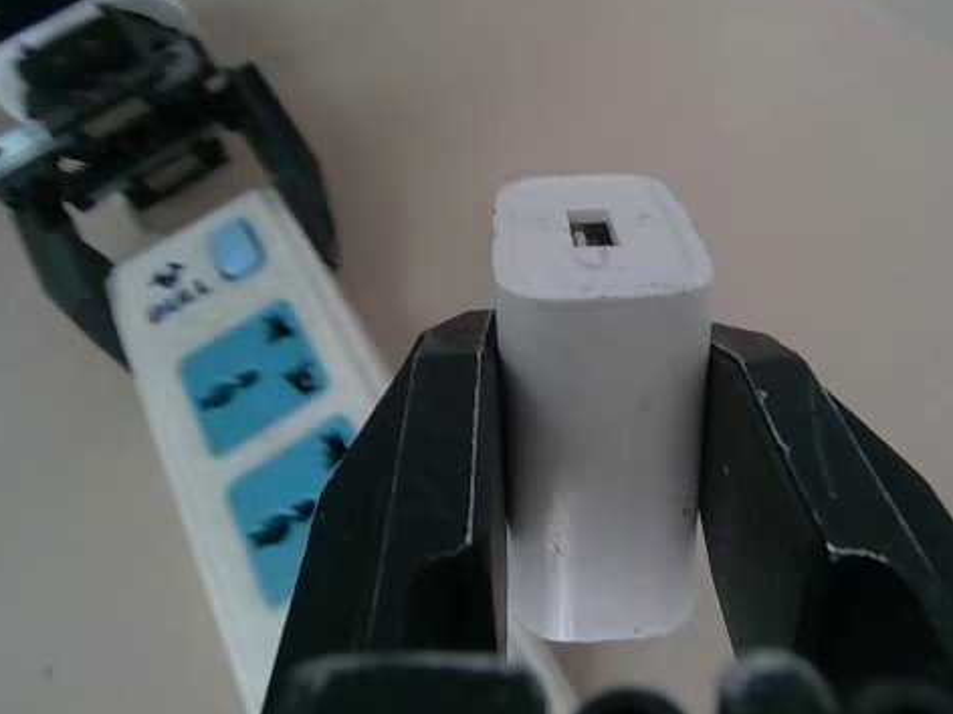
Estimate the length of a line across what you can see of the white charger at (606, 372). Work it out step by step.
Physical size ≈ 5.7 cm
Endpoints: (596, 174), (621, 641)
Size in the image = sqrt((621 - 596)^2 + (641 - 174)^2) = 468 px
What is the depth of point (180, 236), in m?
0.26
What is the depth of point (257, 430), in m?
0.21
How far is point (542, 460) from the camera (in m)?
0.09
